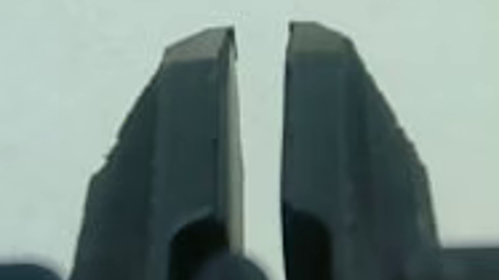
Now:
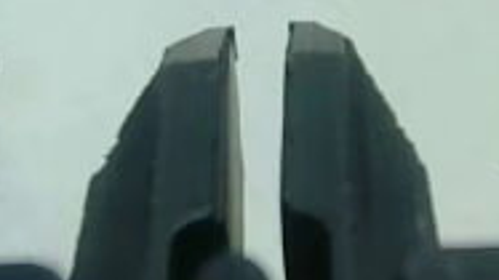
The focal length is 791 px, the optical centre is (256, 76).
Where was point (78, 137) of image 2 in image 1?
out of view
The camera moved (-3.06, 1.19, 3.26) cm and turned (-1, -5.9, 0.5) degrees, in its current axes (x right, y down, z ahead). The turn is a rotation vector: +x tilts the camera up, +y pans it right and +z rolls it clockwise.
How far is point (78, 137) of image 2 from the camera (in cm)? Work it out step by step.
Match in image 1: out of view, so can't triangulate
Depth by eye ≈ 21.9 cm
